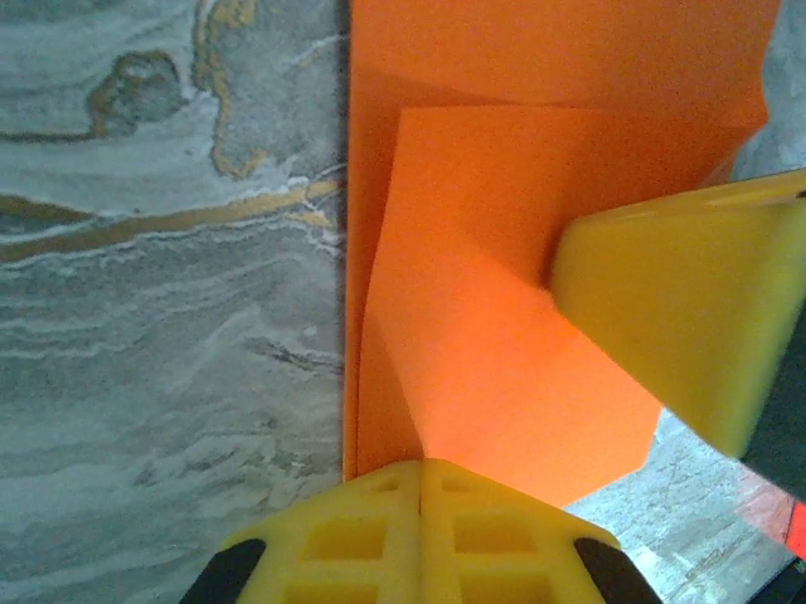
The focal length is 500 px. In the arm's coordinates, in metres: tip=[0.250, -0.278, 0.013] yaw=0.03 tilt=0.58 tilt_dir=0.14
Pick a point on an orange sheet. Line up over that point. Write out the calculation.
Orange sheet: pixel (469, 374)
Where the gripper would land: (413, 485)
Error right in the image: about 0.011 m
Error up in the image: about 0.022 m
Image right, in the arm's axes = (cos(yaw), sin(yaw)) = (cos(0.03), sin(0.03)) = (1.000, 0.030)
Image up, in the arm's axes = (-sin(yaw), cos(yaw)) = (-0.030, 1.000)
Move = error right * image right + error up * image up = 0.011 * (1.000, 0.030) + 0.022 * (-0.030, 1.000) = (0.010, 0.022) m
Target = tip + move = (0.250, -0.278) + (0.010, 0.022) = (0.260, -0.256) m
Distance to move = sqrt(0.010^2 + 0.022^2) = 0.024 m
Lined up to begin with (within 0.02 m)? 0.024 >= 0.02, so no
